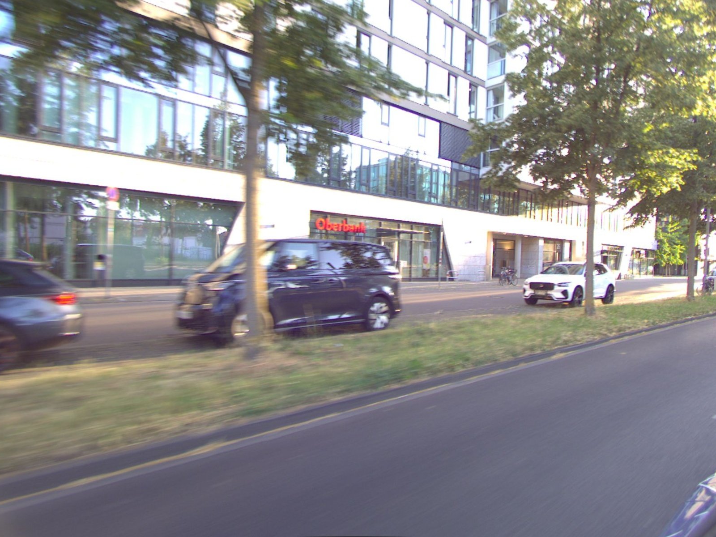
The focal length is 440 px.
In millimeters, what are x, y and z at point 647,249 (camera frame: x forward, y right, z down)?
(52434, 34050, -2128)

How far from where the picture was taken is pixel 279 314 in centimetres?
782

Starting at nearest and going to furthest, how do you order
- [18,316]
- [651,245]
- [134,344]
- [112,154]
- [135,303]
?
[18,316]
[134,344]
[135,303]
[112,154]
[651,245]

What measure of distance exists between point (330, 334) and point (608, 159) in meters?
10.0

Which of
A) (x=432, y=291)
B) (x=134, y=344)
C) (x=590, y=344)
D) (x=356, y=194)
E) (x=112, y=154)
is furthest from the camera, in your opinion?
(x=356, y=194)

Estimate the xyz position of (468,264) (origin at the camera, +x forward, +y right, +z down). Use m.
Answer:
(29.86, 7.39, -0.24)

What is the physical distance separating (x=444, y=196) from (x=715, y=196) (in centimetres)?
1354

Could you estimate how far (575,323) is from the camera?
1007cm

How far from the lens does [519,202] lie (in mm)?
34046

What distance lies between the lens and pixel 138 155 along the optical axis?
1667 centimetres

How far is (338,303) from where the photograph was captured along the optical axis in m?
8.59

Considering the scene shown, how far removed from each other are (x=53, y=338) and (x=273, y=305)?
3.15 metres

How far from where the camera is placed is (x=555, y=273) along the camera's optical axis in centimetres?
1606

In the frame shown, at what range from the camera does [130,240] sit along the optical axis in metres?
16.9

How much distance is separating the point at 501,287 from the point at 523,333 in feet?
54.0

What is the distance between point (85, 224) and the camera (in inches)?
618

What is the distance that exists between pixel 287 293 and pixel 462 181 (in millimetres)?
27164

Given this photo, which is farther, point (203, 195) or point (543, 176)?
point (203, 195)

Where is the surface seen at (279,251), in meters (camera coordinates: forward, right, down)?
(9.57, -1.69, -0.35)

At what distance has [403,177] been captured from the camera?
2935 centimetres

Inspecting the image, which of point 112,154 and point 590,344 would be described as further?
point 112,154

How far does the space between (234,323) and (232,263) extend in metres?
3.96

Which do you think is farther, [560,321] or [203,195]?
[203,195]
